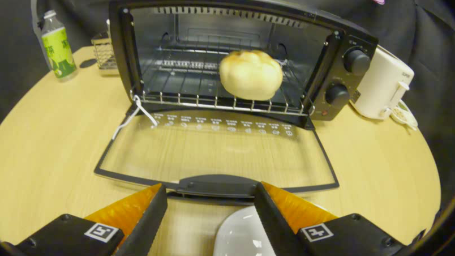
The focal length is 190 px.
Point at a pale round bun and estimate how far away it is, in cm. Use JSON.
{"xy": [250, 74], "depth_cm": 18.3}
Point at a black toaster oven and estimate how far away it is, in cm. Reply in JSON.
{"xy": [343, 42], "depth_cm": 15.5}
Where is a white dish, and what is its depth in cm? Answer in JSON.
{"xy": [244, 254], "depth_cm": 13.2}
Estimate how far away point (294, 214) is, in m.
0.091
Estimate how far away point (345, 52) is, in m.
0.164
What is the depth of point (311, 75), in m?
0.218
